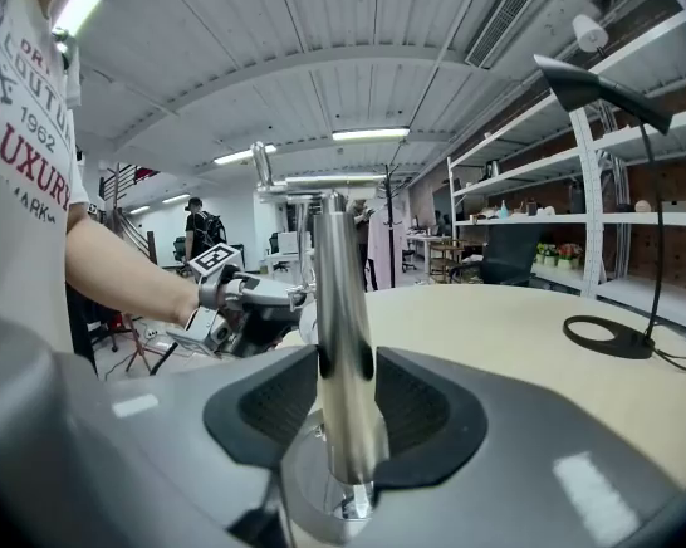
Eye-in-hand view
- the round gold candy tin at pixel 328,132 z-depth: not in the image
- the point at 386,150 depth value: 364cm
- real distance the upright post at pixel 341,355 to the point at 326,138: 398cm
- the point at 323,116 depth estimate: 237cm
